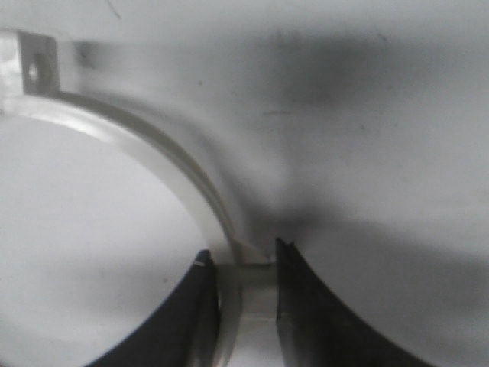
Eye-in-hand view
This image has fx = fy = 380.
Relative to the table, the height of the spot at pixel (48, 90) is 0.9 inches.
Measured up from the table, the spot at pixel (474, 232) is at 0.0 inches.
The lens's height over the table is 5.1 inches.
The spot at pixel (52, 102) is 1.1 inches above the table.
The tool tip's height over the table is 0.8 inches.
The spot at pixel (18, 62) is 1.2 inches above the table.
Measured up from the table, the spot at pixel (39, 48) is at 0.9 inches.
